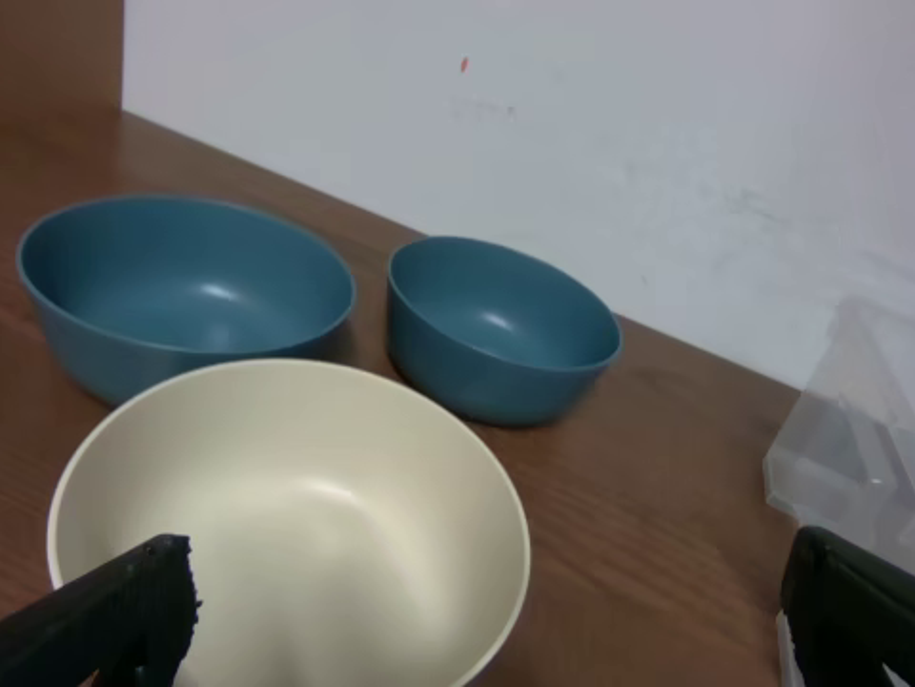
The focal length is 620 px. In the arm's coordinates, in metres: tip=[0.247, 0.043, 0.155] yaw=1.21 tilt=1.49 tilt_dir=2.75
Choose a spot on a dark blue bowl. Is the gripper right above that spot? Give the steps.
Dark blue bowl: at (504, 334)
Spot straight below the gripper: below the picture
Gap right in the picture ≈ 0.076 m
Gap up in the picture ≈ 0.361 m
Picture right, in the arm's axes = (cos(yaw), sin(yaw)) = (cos(1.21), sin(1.21)) = (0.353, 0.936)
Picture up, in the arm's axes = (-sin(yaw), cos(yaw)) = (-0.936, 0.353)
Move = gap right × picture right + gap up × picture up = 0.076 × (0.353, 0.936) + 0.361 × (-0.936, 0.353) = (-0.311, 0.199) m
Target = tip + move = (0.247, 0.043) + (-0.311, 0.199) = (-0.064, 0.242) m
Length of the move = √((-0.311)² + 0.199²) = 0.369 m
Lined up (within 0.02 m)? 0.369 ≥ 0.02, so no
